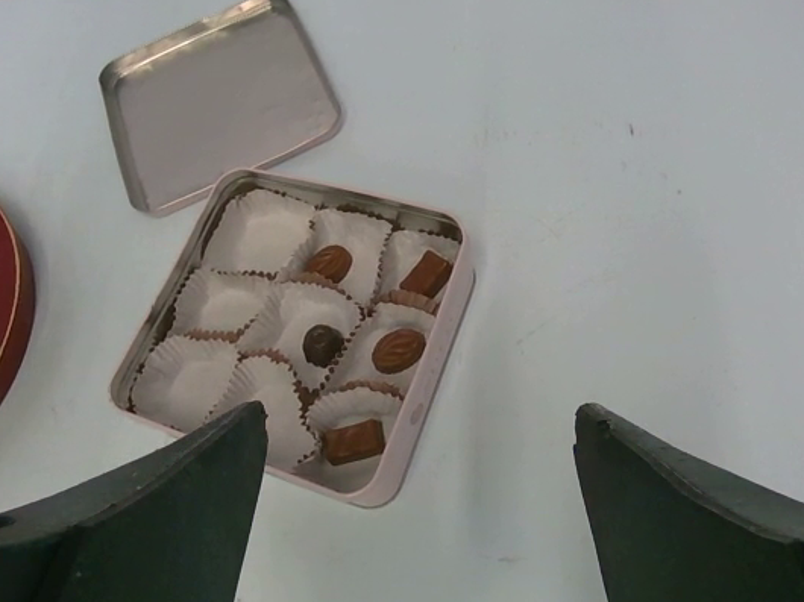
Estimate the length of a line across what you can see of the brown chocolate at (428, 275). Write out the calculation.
True size ~ 2.9 cm
Endpoints: (416, 292), (443, 258)
Apparent size = sqrt((443 - 416)**2 + (292 - 258)**2) = 43 px
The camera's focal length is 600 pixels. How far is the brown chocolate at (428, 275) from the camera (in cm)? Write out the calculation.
Depth = focal length * true size / apparent size = 600 * 2.9 / 43 = 40.5 cm
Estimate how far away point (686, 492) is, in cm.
8.8
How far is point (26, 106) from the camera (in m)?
0.544
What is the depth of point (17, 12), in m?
0.597
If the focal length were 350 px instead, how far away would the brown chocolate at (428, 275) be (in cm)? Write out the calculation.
Depth = focal length * true size / apparent size = 350 * 2.9 / 43 = 23.6 cm
